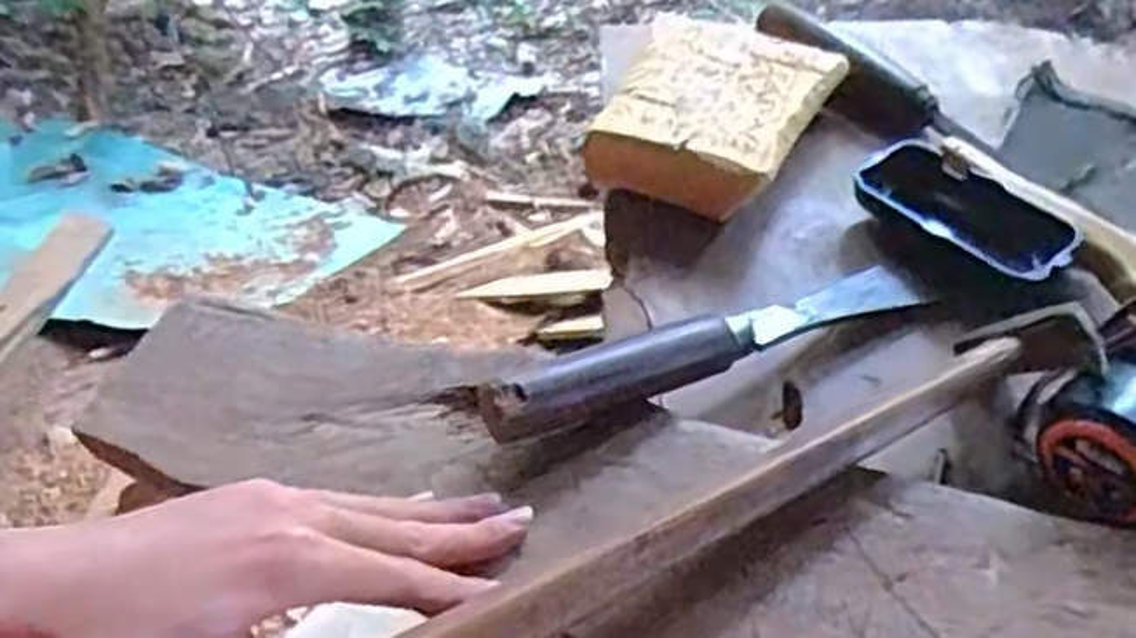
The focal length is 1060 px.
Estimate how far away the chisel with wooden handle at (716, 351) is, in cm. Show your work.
Edges: (483, 422), (907, 271)
Physical size ~ 20.4 cm
Size in pixels = sqrt((907 - 483)**2 + (422 - 271)**2) = 450 px
Distance = focal length * physical size / size in pixels = 1060 * 20.4 / 450 = 48.1 cm
